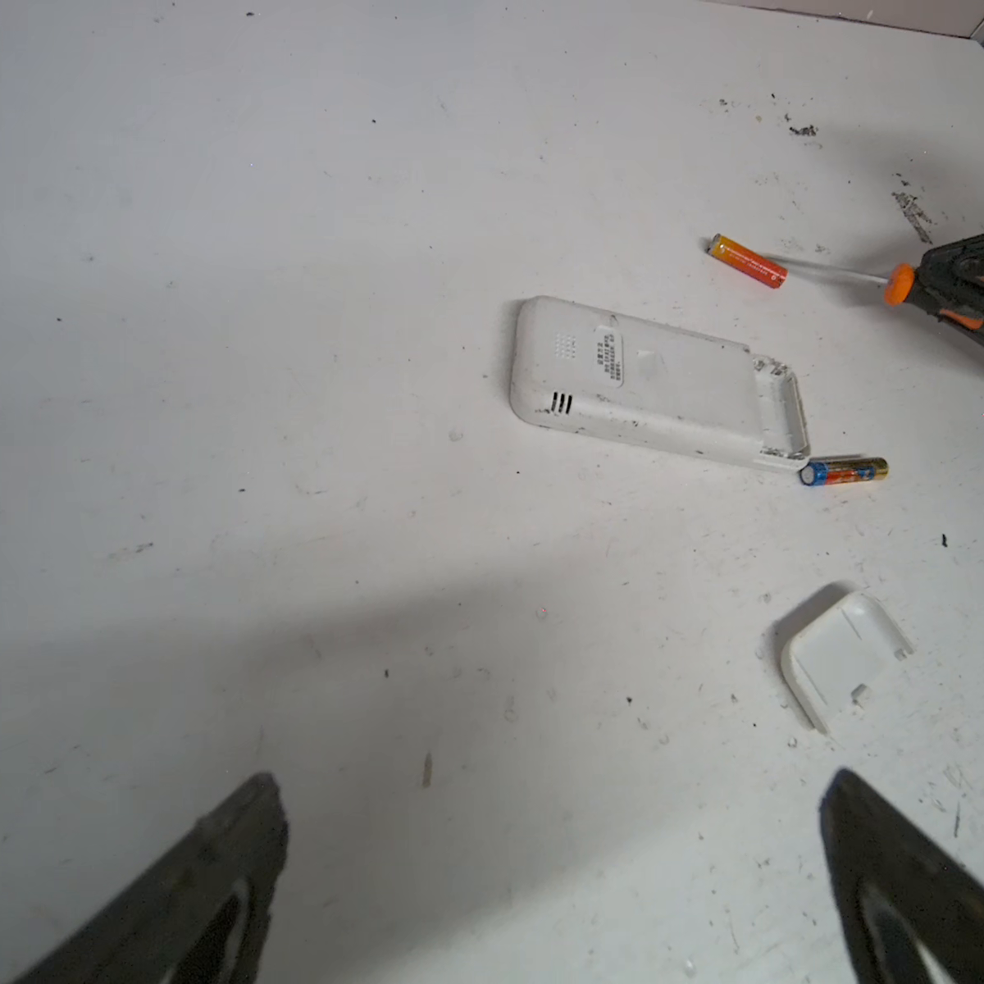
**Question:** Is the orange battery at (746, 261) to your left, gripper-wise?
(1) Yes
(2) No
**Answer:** 2

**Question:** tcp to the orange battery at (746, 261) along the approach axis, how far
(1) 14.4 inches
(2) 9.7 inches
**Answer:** 2

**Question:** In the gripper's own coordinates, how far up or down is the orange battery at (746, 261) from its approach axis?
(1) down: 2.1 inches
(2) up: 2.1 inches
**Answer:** 2

